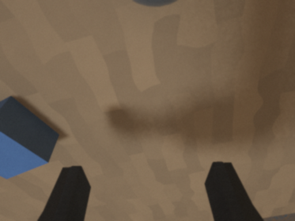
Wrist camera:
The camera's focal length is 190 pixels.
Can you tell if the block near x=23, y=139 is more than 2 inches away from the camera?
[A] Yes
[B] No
[A] Yes

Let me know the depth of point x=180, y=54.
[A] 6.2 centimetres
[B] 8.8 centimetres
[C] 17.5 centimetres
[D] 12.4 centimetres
[D] 12.4 centimetres

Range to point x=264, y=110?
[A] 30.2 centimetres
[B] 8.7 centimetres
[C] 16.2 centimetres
[C] 16.2 centimetres

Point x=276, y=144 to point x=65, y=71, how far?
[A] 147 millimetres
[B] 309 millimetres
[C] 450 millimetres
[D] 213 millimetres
[D] 213 millimetres

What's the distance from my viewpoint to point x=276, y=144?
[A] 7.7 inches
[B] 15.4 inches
[A] 7.7 inches

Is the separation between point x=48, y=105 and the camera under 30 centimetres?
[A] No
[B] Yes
[B] Yes

